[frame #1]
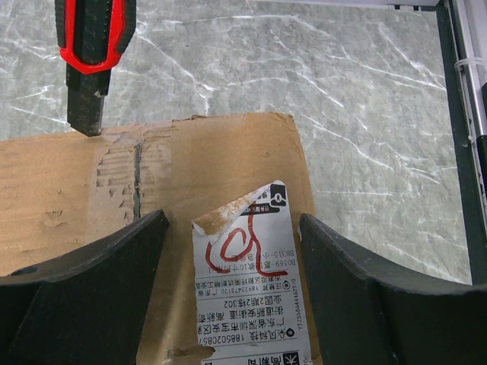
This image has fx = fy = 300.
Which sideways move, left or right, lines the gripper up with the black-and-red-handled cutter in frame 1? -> Left
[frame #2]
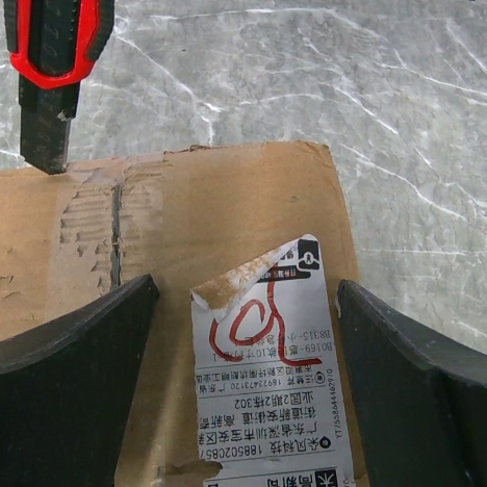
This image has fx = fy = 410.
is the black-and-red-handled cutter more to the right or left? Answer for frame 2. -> Left
